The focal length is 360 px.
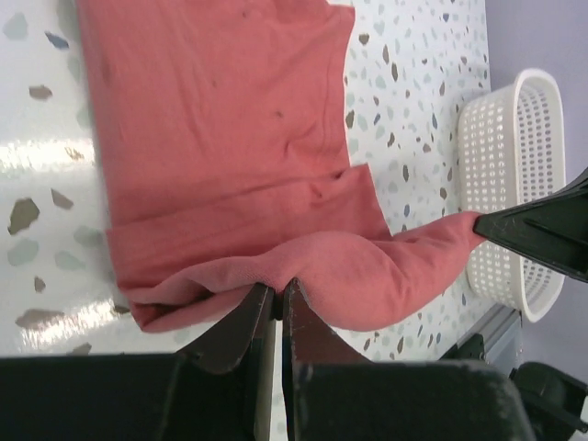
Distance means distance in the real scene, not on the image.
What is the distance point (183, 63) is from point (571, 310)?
2.472 feet

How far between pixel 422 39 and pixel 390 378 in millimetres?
515

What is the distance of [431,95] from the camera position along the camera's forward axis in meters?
0.475

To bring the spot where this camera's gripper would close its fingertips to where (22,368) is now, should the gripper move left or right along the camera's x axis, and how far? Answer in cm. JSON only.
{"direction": "left", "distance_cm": 1.7}

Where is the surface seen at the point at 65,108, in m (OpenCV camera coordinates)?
(-0.135, -0.066, 0.204)

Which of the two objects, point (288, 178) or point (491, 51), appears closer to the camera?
point (288, 178)

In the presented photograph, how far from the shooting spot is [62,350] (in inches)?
8.07

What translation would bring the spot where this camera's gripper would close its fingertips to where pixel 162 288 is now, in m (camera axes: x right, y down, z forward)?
(-0.069, 0.012, 0.051)

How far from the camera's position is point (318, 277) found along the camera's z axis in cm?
16.3

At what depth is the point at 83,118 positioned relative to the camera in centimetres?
20.9

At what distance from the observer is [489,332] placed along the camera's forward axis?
0.615 meters

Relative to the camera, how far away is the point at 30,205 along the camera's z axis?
0.194m

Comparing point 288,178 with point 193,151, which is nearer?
point 193,151

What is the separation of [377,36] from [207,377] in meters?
0.430

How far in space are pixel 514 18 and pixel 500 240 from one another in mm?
528

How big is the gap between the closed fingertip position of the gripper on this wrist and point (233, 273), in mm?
21

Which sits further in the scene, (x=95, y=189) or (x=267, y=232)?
(x=267, y=232)

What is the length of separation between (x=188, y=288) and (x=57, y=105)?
0.423ft

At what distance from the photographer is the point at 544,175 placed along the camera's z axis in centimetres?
61.6

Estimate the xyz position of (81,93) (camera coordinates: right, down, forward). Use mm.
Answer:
(-129, -77, 208)

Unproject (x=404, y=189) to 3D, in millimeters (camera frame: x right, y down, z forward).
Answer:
(127, -41, 436)

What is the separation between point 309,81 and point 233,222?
149 millimetres

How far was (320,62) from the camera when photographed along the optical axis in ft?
1.071

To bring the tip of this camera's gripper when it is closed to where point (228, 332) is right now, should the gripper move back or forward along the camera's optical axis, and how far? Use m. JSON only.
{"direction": "back", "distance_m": 0.062}

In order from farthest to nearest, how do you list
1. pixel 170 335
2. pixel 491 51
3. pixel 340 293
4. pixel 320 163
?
pixel 491 51
pixel 320 163
pixel 170 335
pixel 340 293

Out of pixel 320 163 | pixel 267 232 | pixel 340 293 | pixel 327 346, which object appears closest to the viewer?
pixel 327 346

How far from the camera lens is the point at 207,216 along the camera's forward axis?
0.251 meters
